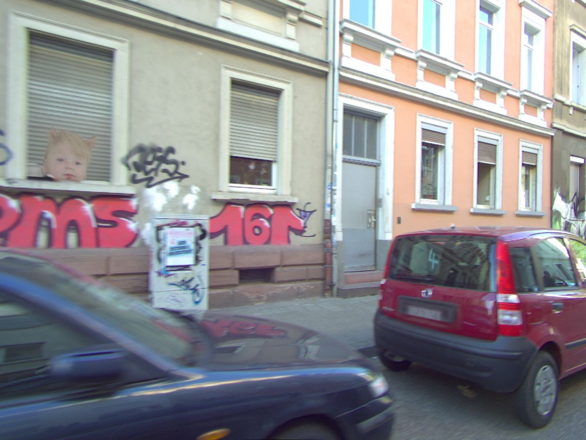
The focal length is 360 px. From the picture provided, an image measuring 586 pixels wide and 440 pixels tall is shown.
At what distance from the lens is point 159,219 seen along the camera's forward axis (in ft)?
15.9

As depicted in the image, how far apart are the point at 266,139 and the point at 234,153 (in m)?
0.71

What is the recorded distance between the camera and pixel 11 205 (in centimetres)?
440

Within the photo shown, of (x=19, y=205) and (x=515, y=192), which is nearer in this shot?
(x=19, y=205)

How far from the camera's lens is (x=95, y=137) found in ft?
17.9

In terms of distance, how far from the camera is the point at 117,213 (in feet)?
16.6

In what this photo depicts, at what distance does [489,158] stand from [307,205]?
20.5ft

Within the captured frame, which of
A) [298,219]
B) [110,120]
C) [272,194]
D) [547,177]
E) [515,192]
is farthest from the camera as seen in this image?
[547,177]

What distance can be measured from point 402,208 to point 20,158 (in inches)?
274

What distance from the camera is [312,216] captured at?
6847 millimetres

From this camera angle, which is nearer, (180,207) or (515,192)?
(180,207)

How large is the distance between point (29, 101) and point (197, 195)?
8.01 feet

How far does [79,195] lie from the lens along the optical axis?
479 cm

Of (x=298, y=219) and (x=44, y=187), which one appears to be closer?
(x=44, y=187)

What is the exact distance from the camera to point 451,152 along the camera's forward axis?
910 cm

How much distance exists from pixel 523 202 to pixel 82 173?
11.9m

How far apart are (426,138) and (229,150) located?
4981 millimetres

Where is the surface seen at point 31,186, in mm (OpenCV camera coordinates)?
(-3256, -400, 4407)

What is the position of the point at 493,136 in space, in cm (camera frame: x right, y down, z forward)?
(549, -220, 1006)

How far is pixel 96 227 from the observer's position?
4897mm

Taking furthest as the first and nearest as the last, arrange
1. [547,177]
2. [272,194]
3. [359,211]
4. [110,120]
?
[547,177], [359,211], [272,194], [110,120]

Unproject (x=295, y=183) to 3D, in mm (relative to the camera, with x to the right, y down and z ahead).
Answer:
(41, -639, 6598)

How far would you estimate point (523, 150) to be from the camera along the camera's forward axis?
1098 cm
